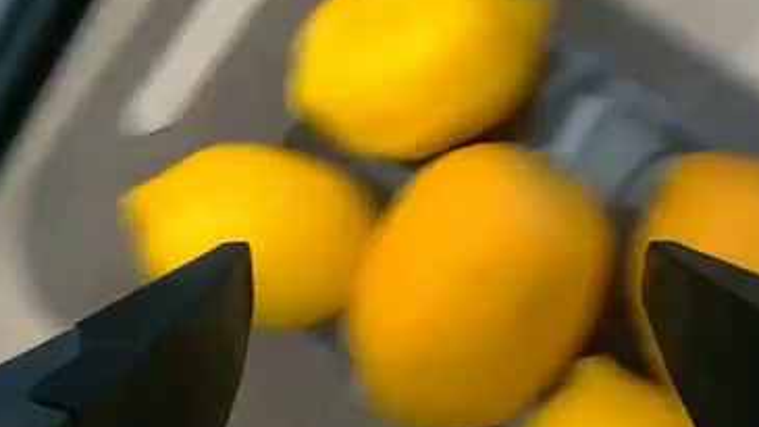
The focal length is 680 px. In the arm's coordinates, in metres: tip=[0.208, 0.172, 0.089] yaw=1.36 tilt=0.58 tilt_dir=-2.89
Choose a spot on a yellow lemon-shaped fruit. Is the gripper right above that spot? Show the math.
Yellow lemon-shaped fruit: pixel (416, 44)
Where the gripper would land: (487, 283)
Gap right in the picture ≈ -0.014 m
Gap up in the picture ≈ 0.056 m
Picture right, in the arm's axes = (cos(yaw), sin(yaw)) = (cos(1.36), sin(1.36)) = (0.209, 0.978)
Picture up, in the arm's axes = (-sin(yaw), cos(yaw)) = (-0.978, 0.209)
Move = gap right × picture right + gap up × picture up = -0.014 × (0.209, 0.978) + 0.056 × (-0.978, 0.209) = (-0.058, -0.002) m
New position = tip + move = (0.208, 0.172) + (-0.058, -0.002) = (0.150, 0.170) m
Length of the move = √((-0.058)² + (-0.002)²) = 0.058 m
Lined up (within 0.02 m)? 0.058 ≥ 0.02, so no
